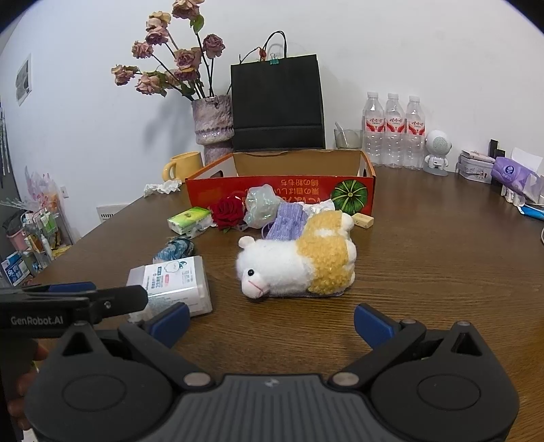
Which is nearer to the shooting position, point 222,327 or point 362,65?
point 222,327

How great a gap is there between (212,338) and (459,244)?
36.6 cm

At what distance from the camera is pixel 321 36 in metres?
0.563

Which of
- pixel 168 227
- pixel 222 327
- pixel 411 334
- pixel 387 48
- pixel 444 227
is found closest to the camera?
pixel 411 334

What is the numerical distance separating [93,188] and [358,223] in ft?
4.696

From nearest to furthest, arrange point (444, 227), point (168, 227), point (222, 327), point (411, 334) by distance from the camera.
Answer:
point (411, 334) → point (222, 327) → point (444, 227) → point (168, 227)

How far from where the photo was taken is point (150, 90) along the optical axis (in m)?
0.563

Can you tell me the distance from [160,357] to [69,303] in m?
0.089

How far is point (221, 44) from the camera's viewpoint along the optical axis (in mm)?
515

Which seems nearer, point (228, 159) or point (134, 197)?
point (228, 159)

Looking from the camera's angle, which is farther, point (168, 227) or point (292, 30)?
point (292, 30)

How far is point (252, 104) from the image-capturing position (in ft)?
2.107

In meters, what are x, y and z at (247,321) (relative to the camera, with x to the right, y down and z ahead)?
(-0.025, 0.076, 0.240)

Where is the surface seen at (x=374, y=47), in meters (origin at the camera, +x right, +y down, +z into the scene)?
(0.306, -0.591, 0.537)

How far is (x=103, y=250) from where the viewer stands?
1.322 ft

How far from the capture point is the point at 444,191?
500mm

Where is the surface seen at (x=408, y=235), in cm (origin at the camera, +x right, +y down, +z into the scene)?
(20.6, -1.4, 34.6)

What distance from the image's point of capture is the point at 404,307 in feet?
0.756

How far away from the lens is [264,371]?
0.191 meters

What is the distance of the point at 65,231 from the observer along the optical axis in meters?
1.469

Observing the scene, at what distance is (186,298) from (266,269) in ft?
0.269

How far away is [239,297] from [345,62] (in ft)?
2.409

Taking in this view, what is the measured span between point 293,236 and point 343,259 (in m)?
0.093
